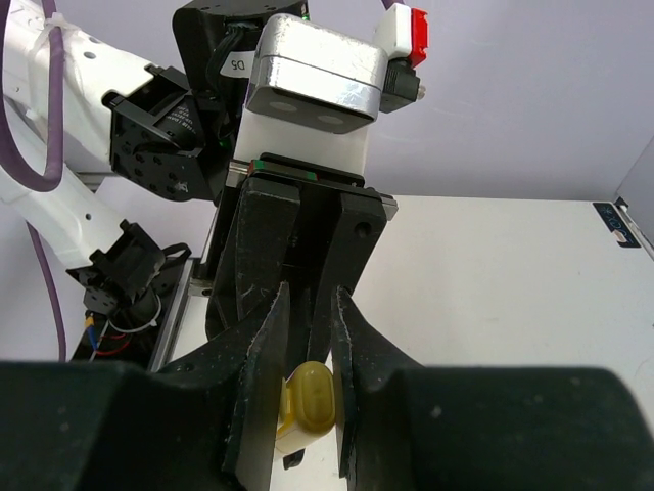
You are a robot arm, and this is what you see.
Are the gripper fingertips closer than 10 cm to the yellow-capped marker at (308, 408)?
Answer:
yes
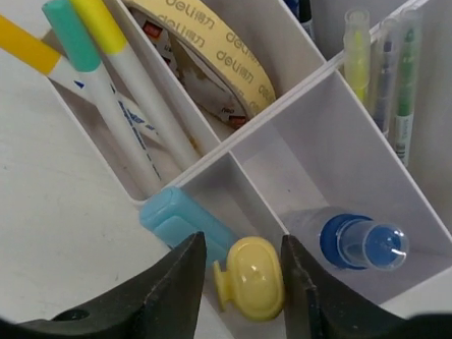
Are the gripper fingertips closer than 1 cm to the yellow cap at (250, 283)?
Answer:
no
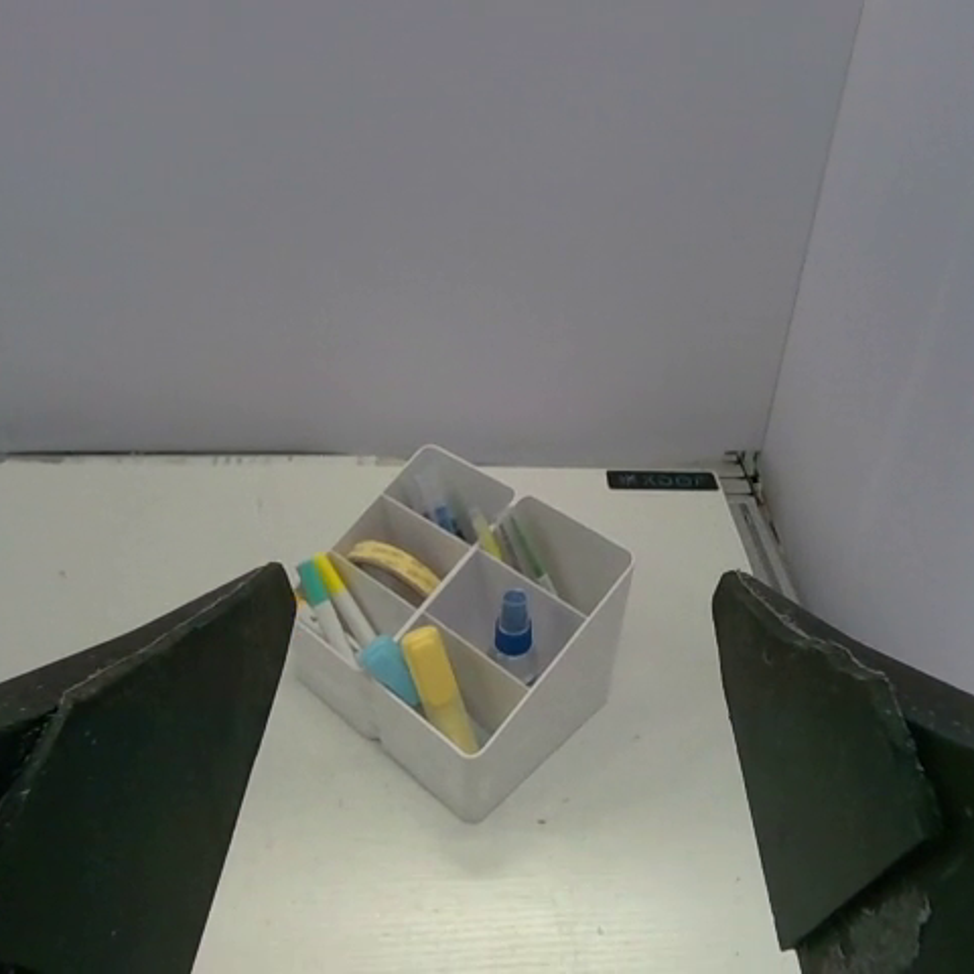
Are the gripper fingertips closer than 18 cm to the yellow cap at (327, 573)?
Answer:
no
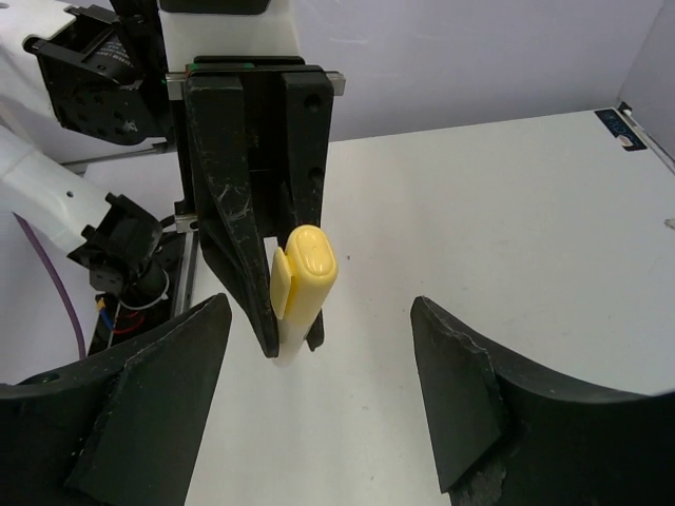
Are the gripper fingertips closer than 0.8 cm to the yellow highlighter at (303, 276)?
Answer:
no
